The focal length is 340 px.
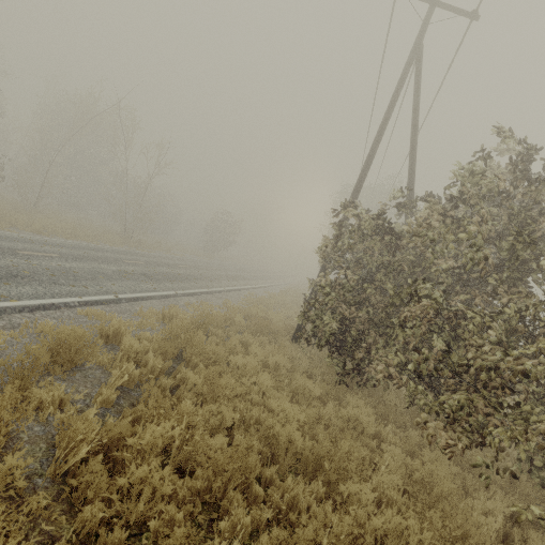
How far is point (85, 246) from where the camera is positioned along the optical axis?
16449 millimetres

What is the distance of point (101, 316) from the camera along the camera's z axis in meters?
7.87

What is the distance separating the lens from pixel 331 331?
7539 millimetres

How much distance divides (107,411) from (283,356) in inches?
184

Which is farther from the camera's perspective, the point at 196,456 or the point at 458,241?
the point at 458,241

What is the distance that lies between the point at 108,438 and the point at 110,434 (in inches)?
6.1

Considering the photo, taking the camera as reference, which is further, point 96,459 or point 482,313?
point 482,313

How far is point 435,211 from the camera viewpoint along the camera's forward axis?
6664 millimetres

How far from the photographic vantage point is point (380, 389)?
852 centimetres

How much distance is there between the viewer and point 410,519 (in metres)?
3.37

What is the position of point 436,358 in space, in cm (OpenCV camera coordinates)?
(237, 124, 479)

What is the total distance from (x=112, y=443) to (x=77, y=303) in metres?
5.33

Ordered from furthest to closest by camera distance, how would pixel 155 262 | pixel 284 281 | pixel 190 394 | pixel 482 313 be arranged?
1. pixel 284 281
2. pixel 155 262
3. pixel 482 313
4. pixel 190 394

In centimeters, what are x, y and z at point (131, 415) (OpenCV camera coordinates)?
(-184, 189, 456)

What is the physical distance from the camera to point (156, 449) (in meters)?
3.69

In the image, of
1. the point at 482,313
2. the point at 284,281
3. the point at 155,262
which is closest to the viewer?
the point at 482,313

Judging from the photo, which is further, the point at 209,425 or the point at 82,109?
the point at 82,109

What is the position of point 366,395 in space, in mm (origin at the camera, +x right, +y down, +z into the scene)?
(2166, 2818, 7647)

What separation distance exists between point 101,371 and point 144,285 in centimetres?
689

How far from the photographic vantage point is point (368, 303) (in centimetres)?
808

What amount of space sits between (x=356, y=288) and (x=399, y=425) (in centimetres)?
335

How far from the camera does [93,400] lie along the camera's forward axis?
4.61m
